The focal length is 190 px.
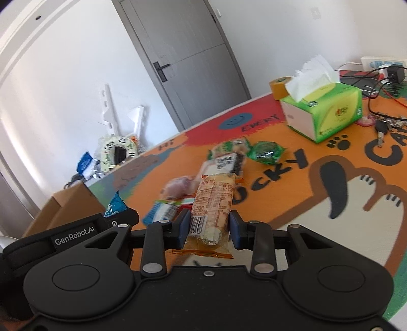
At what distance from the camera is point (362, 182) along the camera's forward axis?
0.172 meters

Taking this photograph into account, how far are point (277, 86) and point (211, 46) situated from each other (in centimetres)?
154.6

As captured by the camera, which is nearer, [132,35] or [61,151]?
[132,35]

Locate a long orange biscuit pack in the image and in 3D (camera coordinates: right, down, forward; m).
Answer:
[213,201], at (0.004, 0.025, 0.141)

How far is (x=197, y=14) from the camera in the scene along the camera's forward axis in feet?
4.752

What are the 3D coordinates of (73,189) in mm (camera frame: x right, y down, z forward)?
(-268, 44, 303)

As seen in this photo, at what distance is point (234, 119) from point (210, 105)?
151.8 cm

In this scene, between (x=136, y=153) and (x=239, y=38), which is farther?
(x=136, y=153)

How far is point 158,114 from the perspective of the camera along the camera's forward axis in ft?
6.084

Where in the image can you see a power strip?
(381, 60)

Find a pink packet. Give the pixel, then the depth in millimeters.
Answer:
[178, 187], 293 millimeters

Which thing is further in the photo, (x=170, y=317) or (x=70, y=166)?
(x=70, y=166)

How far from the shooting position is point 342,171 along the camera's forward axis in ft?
0.654

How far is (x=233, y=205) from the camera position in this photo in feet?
0.797

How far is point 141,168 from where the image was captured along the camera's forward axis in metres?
0.490

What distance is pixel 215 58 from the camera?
170.0cm

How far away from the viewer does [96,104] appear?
1660mm

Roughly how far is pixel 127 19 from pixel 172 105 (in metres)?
1.087

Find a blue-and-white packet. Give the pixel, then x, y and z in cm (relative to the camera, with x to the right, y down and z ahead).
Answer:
(163, 211), at (-6.3, 6.0, 25.1)

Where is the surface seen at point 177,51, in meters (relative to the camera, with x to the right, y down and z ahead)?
(-0.314, -1.139, 1.601)

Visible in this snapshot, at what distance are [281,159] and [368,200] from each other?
0.483 feet
